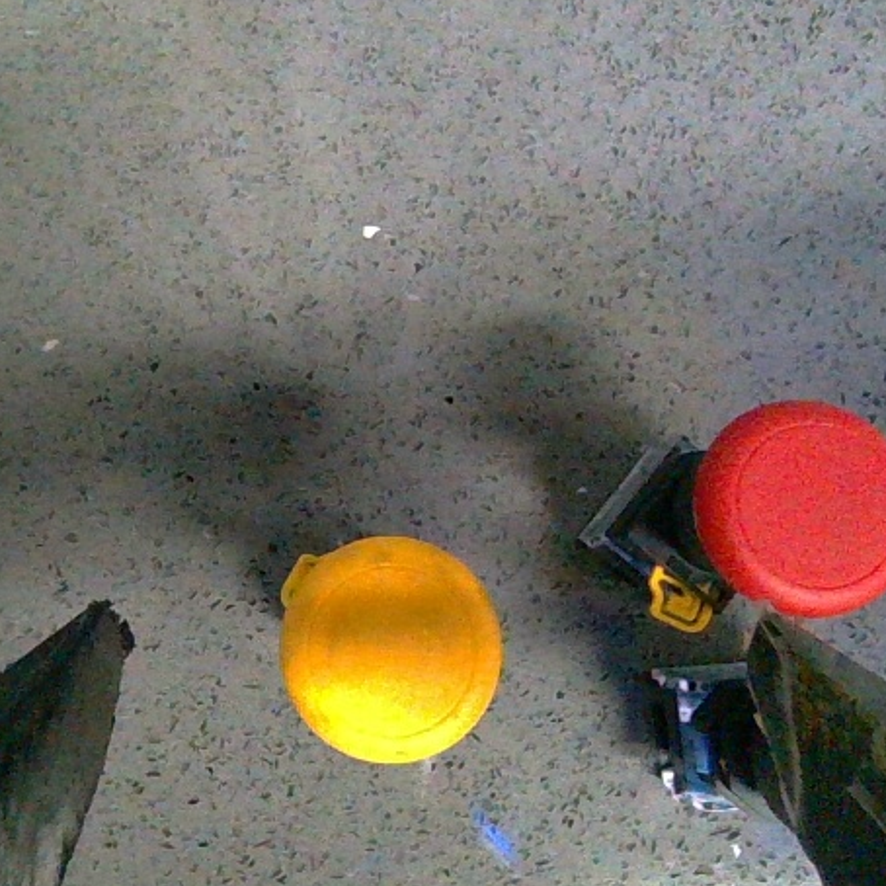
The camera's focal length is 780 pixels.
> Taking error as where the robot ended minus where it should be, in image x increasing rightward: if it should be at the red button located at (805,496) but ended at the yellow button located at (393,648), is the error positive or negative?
Negative.
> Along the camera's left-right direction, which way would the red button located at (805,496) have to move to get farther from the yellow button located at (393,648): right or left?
Right.
